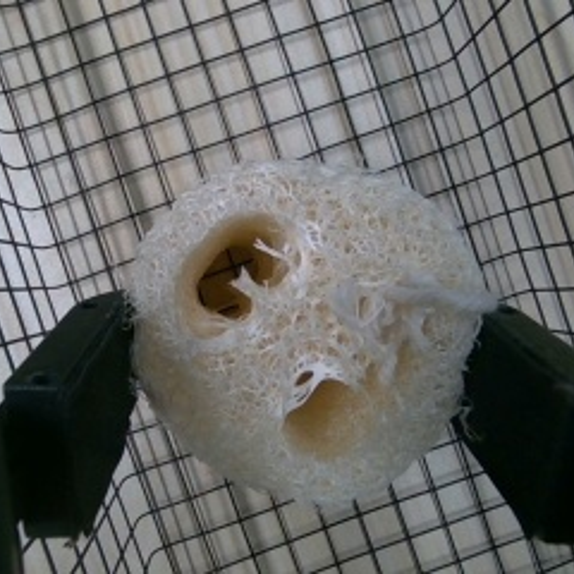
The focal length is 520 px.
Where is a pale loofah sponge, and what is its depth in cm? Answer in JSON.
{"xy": [312, 300], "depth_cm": 7.6}
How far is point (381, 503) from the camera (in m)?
0.17
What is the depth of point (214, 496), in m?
0.17
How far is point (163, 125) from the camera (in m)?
0.17
